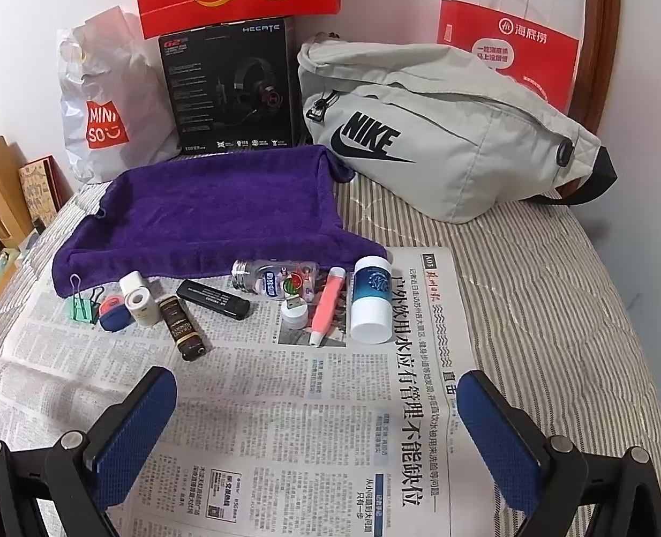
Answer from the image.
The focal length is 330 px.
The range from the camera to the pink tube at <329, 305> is 30 centimetres.
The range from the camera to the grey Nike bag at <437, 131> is 34 centimetres.
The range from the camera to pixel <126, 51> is 36 centimetres.
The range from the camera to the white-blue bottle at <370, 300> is 27 centimetres.
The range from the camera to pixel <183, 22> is 36 centimetres.
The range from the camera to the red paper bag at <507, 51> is 37 centimetres.
